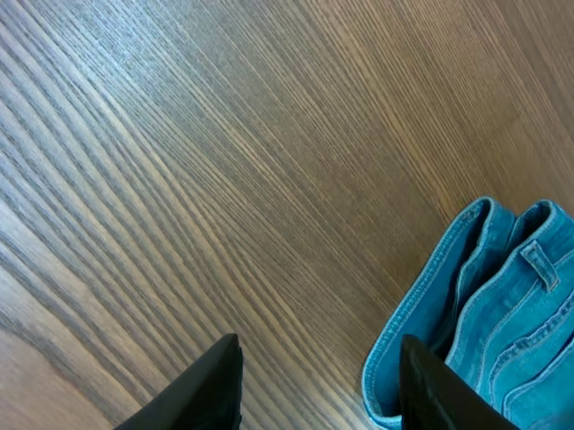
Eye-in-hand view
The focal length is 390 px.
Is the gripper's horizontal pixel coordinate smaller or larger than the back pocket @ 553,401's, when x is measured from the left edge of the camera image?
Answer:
smaller
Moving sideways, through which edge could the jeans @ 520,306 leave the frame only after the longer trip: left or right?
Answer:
left
